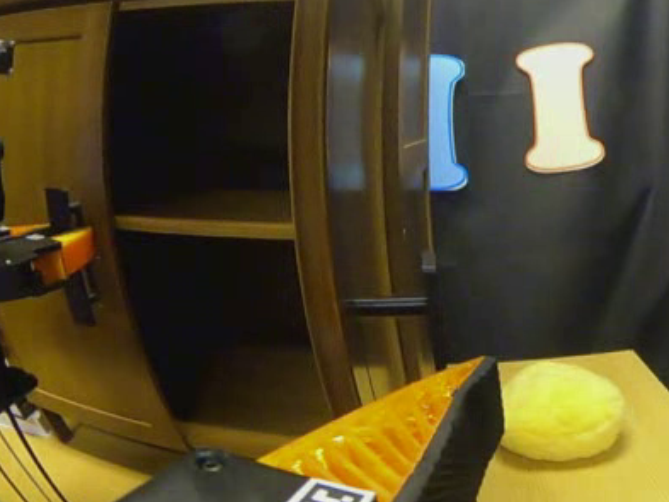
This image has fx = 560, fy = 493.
distant one of the spot at [526, 128], the spot at [583, 422] = spot at [526, 128]
nearest to cam (the spot at [223, 101]|the spot at [632, 247]) = spot at [223, 101]
real distance the spot at [583, 422] to the spot at [223, 101] (centimetres) = 70.7
